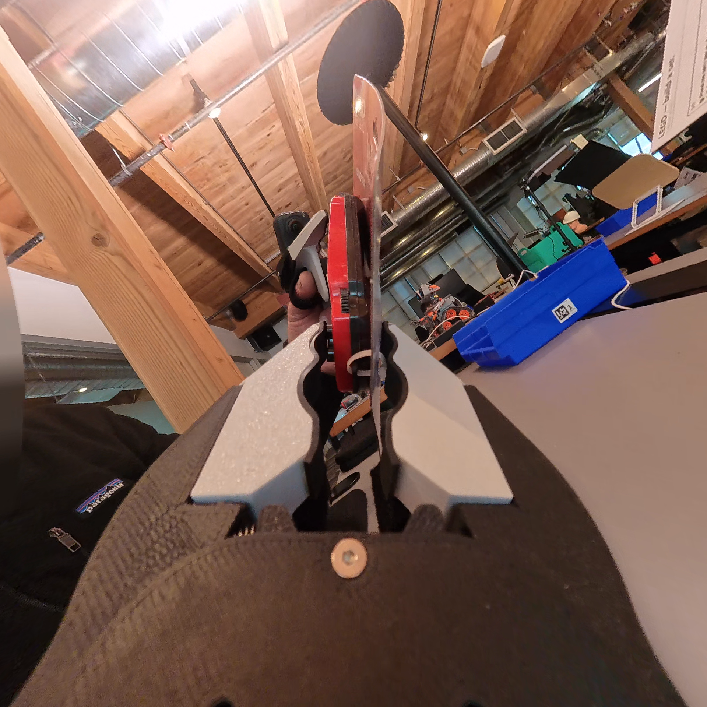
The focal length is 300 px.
### camera to point [260, 447] distance pls
Spell it out.
seven centimetres

### distance from camera to point [285, 267]? Spell it out.
twenty-nine centimetres

### How far off is point [569, 342] from whoever took this picture? Spell it out.
fifty centimetres

### How much distance separates the camera from point [693, 74]? Spell it out.
thirty-two centimetres

### Along the camera's viewing axis, how much farther is point [95, 134] than point [340, 90]? Spell it out.
ninety centimetres

### What is the true 3D distance from point [95, 134] to point [285, 267]? Spell it out.
two hundred eighty-nine centimetres

